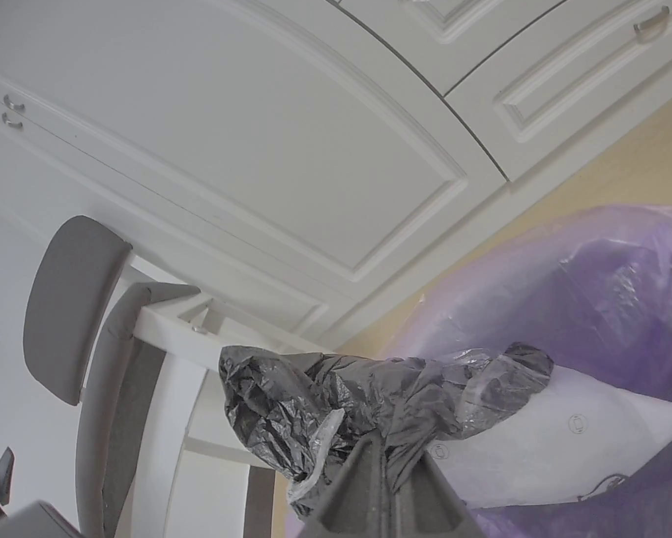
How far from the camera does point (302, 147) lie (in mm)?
374

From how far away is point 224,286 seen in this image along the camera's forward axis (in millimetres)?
591

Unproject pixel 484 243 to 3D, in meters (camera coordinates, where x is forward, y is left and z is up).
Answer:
(0.453, -0.293, 0.058)

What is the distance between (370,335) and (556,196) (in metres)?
0.524

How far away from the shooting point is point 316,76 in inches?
12.00

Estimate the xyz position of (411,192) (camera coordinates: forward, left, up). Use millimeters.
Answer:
(403, -121, 129)

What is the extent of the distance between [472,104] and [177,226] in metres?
0.555

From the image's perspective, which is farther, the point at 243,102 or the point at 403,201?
the point at 403,201

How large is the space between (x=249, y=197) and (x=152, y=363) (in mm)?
316

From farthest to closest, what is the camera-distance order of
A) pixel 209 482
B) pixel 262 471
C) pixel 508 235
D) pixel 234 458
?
pixel 262 471, pixel 209 482, pixel 234 458, pixel 508 235

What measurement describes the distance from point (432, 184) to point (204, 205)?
400 mm

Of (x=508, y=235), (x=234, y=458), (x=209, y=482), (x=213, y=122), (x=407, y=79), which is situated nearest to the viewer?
(x=407, y=79)

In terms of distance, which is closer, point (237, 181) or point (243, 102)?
point (243, 102)

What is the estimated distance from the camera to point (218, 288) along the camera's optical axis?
1.960 ft

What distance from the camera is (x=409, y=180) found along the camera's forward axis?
1.283 feet

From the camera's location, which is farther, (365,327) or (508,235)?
(365,327)

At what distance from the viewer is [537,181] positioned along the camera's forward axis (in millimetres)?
351

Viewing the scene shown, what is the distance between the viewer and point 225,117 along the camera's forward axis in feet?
1.141

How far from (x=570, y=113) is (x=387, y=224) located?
36.2 centimetres

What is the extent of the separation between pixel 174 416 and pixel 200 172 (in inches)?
14.66

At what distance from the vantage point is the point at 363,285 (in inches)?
21.94

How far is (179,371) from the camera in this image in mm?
198

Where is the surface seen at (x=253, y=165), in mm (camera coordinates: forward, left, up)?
(398, 134, 164)
